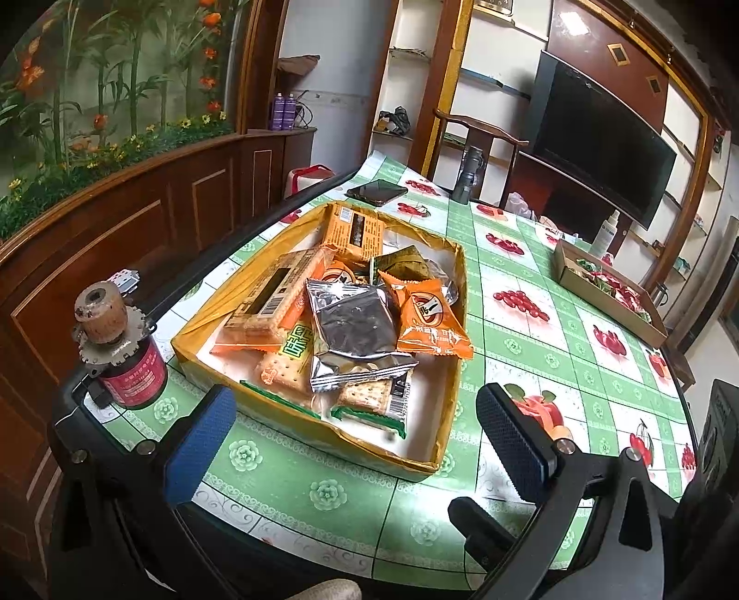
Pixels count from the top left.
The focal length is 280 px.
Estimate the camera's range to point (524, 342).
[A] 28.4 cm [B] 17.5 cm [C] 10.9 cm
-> A
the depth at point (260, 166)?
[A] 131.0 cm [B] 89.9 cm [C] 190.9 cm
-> A
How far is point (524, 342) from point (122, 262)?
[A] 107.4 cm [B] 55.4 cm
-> A
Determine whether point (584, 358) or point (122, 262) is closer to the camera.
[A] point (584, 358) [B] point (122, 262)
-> A
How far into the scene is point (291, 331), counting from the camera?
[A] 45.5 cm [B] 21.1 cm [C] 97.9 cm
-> B
